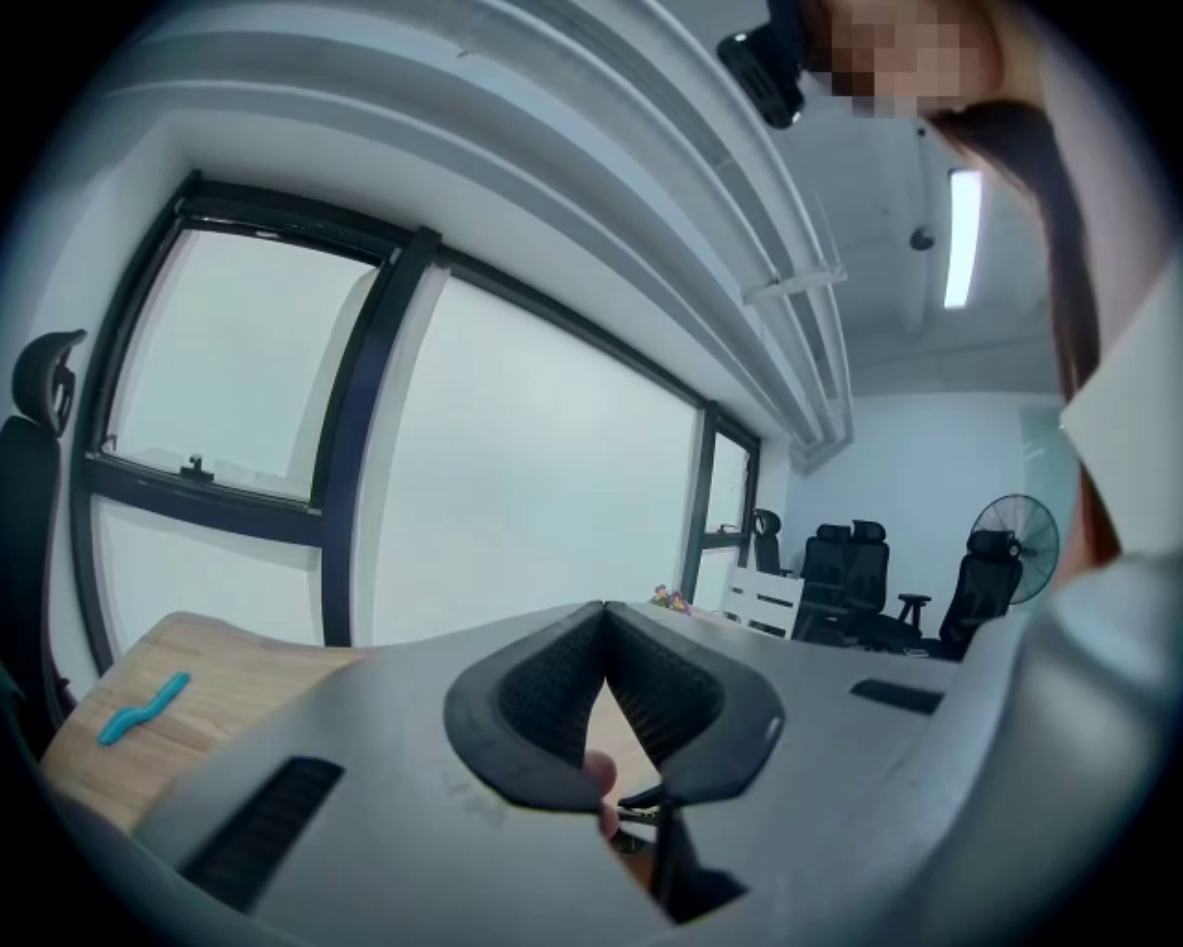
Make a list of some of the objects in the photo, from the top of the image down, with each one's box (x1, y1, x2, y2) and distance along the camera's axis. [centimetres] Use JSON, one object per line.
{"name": "black office chair", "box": [754, 509, 791, 577], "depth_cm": 135.6}
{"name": "black office chair", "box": [793, 523, 850, 644], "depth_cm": 185.3}
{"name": "white chair", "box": [723, 566, 804, 638], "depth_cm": 112.3}

